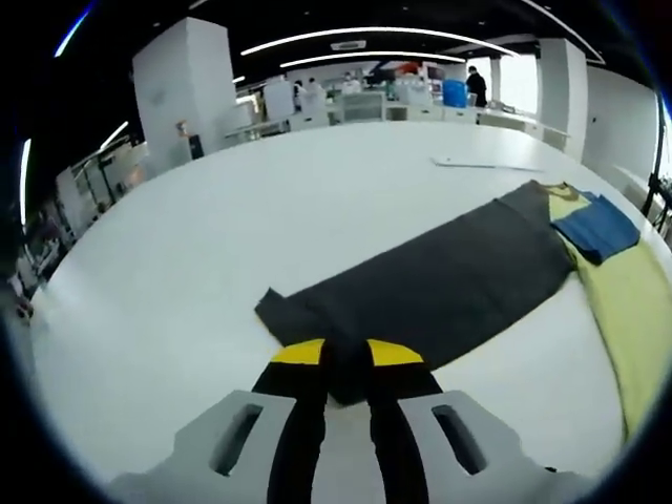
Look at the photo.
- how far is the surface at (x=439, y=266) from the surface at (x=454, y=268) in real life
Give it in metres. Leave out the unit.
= 0.013
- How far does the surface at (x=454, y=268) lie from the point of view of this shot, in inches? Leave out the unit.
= 6.7
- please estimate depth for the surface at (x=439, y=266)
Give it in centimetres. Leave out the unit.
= 17.6
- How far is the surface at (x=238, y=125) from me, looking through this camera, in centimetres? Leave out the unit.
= 195.5
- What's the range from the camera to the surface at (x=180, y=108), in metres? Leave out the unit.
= 1.594
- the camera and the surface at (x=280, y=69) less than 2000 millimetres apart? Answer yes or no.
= No
